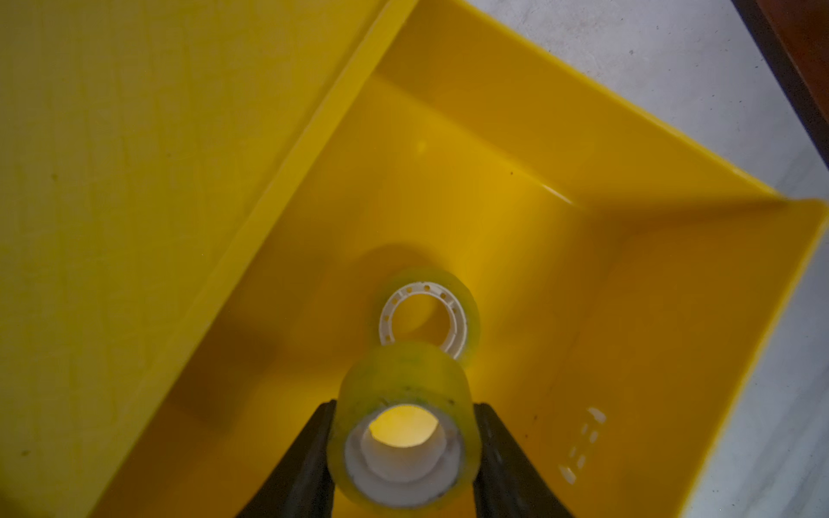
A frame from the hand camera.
How far forward until the jaws are level with the open drawer at pixel (493, 112)? Give it in centimetres. Roughly is fine. Along where the gripper points, the separation between its tips and the open drawer at pixel (493, 112) is 7 centimetres.
For the yellow-green tape roll at pixel (404, 377), give the up-or-down offset from the gripper's boresight in the wrist image. Give it in centimetres. Roughly is fine. On the wrist cam picture, the yellow-green tape roll at pixel (404, 377) is away from where the fingers aim, vertically, by 3 centimetres up.
How far do I shift left or right to line up with the open drawer at pixel (493, 112)? Give it in centimetres. Roughly is fine. Lining my fingers up with the open drawer at pixel (493, 112) takes a sideways move of 3 centimetres right.
